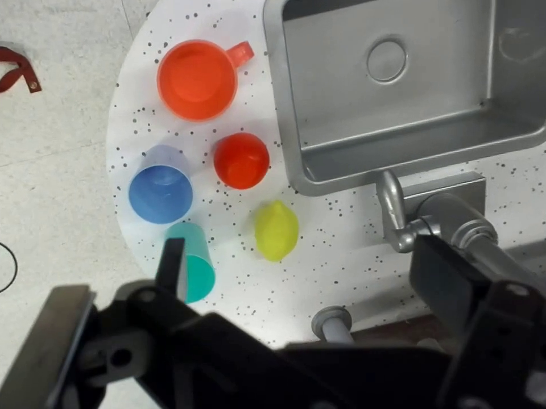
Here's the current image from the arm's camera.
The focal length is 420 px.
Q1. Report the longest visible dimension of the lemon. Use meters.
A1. 0.055

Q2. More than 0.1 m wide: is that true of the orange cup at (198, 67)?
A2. No

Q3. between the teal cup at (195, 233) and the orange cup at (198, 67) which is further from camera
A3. teal cup

